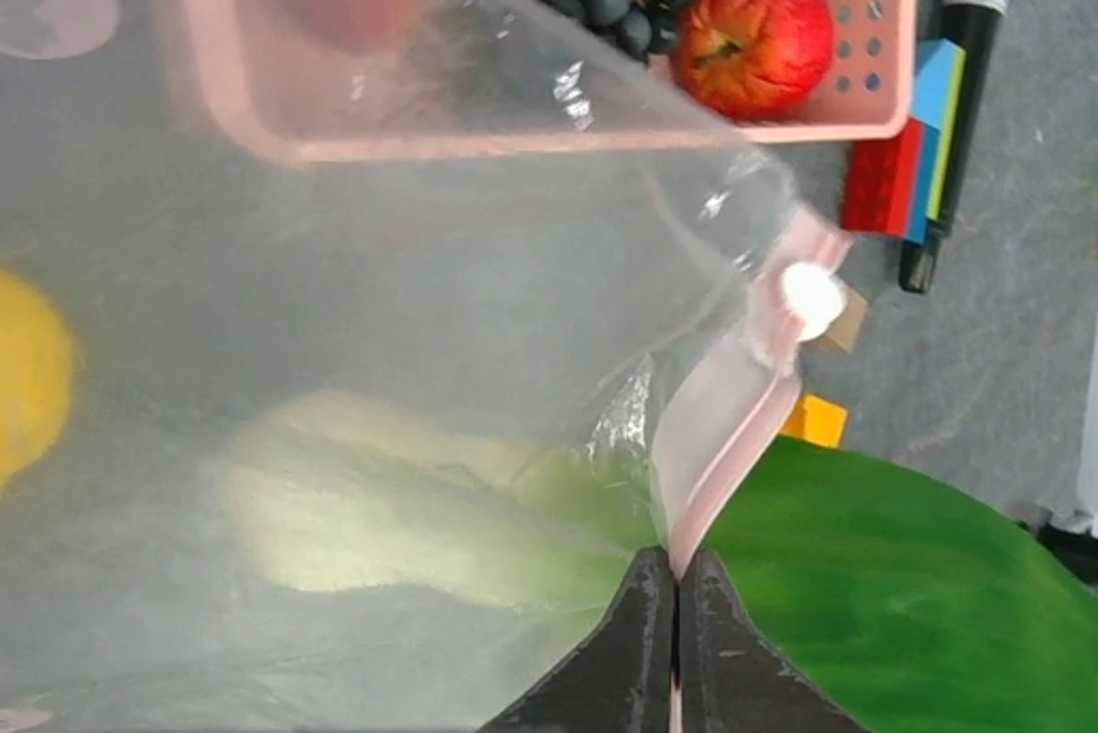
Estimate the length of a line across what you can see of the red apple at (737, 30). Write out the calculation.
True size ~ 6.3 cm
Opposite edges: (690, 3), (823, 78)
Size in pixels = sqrt((823 - 690)**2 + (78 - 3)**2) = 153 px
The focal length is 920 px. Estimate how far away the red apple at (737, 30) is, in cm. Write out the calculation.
Distance = focal length * true size / size in pixels = 920 * 6.3 / 153 = 37.9 cm
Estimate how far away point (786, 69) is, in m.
0.38
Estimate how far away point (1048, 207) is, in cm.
69.7
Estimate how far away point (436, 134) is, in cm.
32.1
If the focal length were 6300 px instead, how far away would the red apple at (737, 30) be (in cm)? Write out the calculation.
Distance = focal length * true size / size in pixels = 6300 * 6.3 / 153 = 259.4 cm
